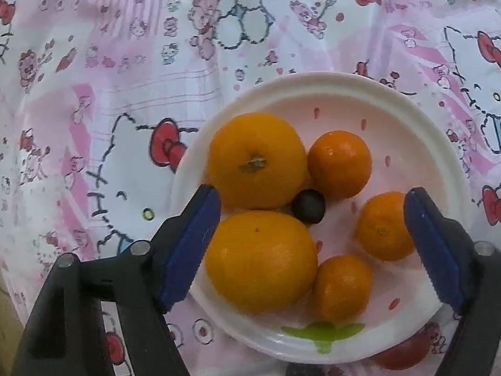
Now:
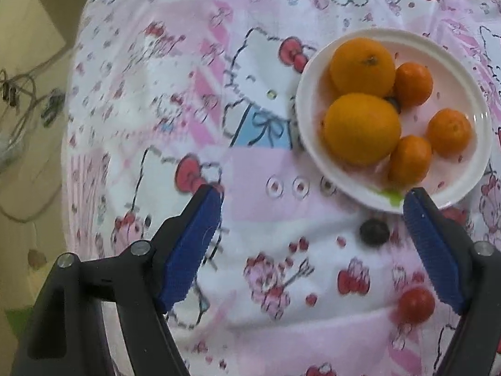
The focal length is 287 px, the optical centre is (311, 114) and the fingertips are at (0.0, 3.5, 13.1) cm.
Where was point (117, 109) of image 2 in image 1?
[17, 243]
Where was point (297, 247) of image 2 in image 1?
out of view
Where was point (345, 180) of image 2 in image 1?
[253, 331]
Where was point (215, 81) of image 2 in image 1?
[80, 211]
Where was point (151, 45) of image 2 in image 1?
[24, 164]
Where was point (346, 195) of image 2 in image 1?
[256, 350]
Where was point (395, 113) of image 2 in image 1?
[308, 229]
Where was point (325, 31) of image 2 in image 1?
[210, 97]
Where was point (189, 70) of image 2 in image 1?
[56, 198]
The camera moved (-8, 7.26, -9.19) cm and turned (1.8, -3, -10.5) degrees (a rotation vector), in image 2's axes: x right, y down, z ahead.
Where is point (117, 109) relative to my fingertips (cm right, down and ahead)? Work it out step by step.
Same point in image 1: (17, 243)
Lens distortion: too large to triangulate
Depth ≈ 22.8 cm
Right of the camera ≈ -18.3 cm
Down from the camera ≈ -0.5 cm
Offset = (right, down, depth) - fingertips = (-18.3, -0.5, 22.8) - (0.0, 3.5, 13.1) = (-18.3, -4.0, 9.7) cm
Would closing now pinch that exact spot? no
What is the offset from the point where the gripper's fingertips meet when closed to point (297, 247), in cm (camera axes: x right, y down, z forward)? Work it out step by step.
Same point in image 1: out of view, so can't triangulate
Depth ≈ 20.3 cm
Right of the camera ≈ -1.0 cm
Down from the camera ≈ 10.2 cm
Offset = (right, down, depth) - fingertips = (-1.0, 10.2, 20.3) - (0.0, 3.5, 13.1) = (-1.0, 6.7, 7.2) cm
Would closing now pinch that exact spot? no
